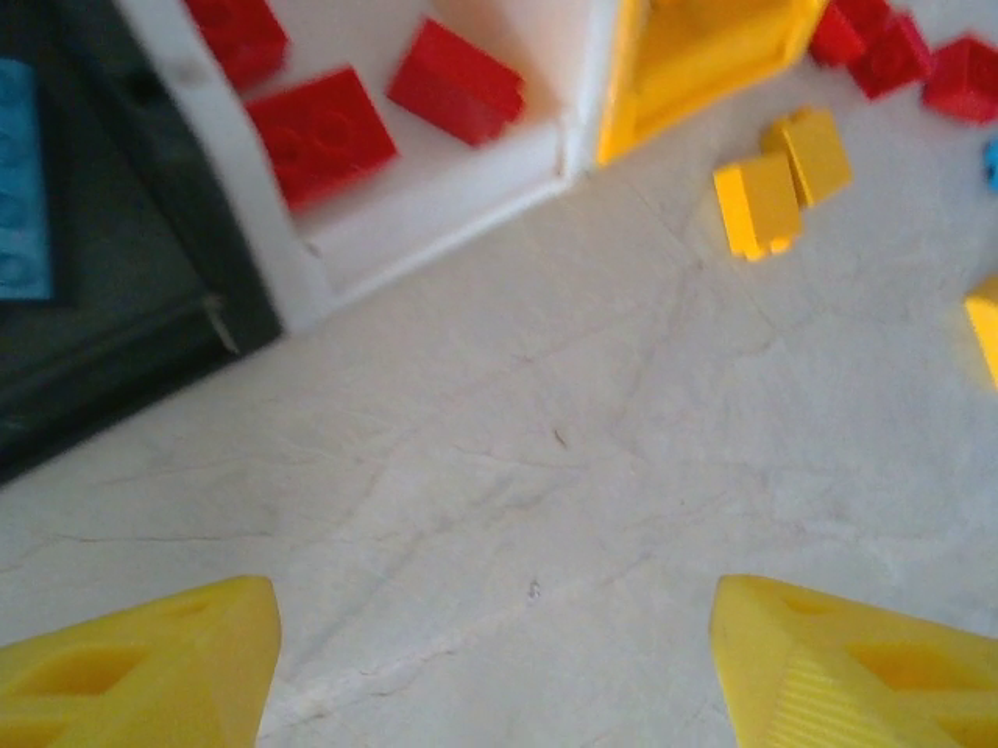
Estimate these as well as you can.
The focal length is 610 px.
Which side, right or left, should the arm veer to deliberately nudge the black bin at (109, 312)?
left
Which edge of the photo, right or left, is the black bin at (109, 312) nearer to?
left
